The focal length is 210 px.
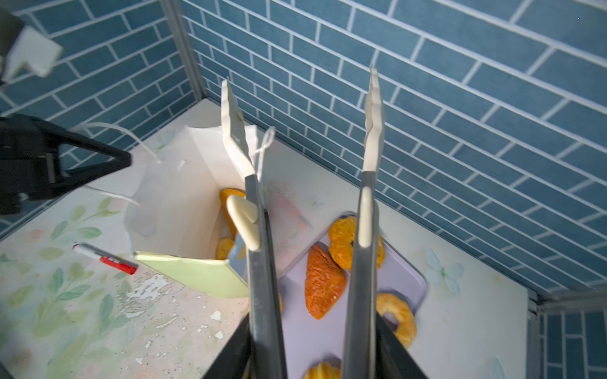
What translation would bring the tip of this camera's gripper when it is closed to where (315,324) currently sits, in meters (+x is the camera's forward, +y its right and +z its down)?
(0.369, 0.016, 0.205)

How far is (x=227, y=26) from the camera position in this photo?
1.774ft

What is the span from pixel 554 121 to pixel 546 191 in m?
0.139

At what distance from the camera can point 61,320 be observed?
0.421 meters

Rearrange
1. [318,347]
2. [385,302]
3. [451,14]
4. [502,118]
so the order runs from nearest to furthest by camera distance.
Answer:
[451,14], [502,118], [318,347], [385,302]

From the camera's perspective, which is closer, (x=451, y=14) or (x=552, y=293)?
(x=451, y=14)

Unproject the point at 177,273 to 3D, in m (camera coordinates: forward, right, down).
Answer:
(0.292, -0.179, 0.095)

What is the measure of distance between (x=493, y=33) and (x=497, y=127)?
0.461ft

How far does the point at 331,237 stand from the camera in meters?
0.534

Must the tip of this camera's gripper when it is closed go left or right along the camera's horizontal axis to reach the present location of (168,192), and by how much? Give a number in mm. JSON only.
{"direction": "left", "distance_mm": 218}

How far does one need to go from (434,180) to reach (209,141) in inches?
19.14

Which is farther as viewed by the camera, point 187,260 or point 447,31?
point 447,31

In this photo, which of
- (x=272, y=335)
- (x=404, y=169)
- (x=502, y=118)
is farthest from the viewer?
(x=404, y=169)

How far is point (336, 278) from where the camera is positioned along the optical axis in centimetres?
47.8

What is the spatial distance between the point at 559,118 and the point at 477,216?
0.246 meters

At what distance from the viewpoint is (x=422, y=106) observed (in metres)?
0.408

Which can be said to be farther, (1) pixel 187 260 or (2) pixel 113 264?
(2) pixel 113 264

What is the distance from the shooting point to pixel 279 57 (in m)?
0.517

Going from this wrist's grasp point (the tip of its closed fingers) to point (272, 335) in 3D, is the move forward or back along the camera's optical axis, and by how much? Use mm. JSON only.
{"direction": "back", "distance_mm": 28}

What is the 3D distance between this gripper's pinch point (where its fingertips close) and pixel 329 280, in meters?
0.396

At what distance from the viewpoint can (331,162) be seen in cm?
65.8

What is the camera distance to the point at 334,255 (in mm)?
510

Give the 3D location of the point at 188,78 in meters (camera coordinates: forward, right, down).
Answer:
(0.725, -0.410, -0.384)

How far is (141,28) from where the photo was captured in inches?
22.02

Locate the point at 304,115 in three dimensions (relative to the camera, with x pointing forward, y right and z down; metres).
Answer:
(0.591, -0.011, -0.216)

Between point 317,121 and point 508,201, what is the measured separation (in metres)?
0.458

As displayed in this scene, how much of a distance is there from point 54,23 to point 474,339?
3.577 ft
